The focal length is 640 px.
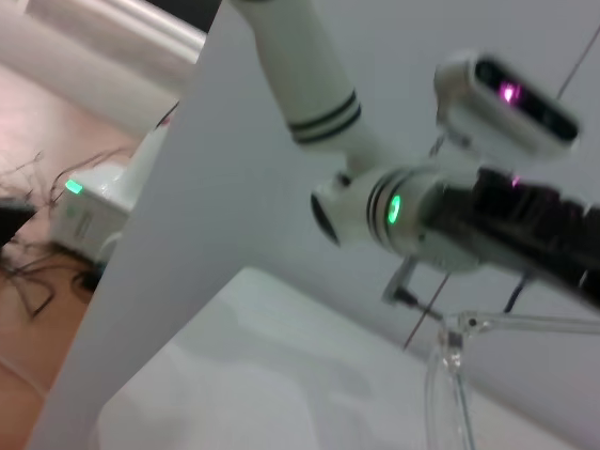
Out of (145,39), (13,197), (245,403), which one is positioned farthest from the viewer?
(145,39)

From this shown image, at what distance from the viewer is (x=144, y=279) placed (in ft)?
2.716

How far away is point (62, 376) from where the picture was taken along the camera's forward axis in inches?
34.83

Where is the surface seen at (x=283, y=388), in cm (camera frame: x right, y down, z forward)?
(-1.4, 14.3, 56.9)

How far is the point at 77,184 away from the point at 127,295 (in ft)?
3.908

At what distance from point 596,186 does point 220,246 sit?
1.442ft

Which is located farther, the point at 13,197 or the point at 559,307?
the point at 13,197

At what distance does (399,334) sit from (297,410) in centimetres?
27.3

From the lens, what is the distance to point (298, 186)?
2.515ft

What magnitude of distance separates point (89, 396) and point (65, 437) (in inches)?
3.01

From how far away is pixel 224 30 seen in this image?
29.05 inches

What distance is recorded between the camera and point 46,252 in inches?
76.98

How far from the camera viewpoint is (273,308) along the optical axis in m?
0.708

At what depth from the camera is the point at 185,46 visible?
369.1cm

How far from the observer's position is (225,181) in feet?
2.558

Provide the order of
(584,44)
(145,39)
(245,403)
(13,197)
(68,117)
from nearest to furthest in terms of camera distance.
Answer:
(245,403), (584,44), (13,197), (68,117), (145,39)

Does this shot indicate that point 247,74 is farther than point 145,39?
No

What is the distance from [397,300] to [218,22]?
1.256 feet

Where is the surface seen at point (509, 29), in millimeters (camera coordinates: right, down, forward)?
(223, -208, 687)

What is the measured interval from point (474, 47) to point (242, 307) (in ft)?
1.222

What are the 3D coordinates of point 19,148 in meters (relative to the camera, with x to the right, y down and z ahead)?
(-1.050, -0.289, 2.467)

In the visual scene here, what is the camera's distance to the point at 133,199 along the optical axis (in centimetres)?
201.8

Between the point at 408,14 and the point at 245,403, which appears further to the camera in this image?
the point at 408,14
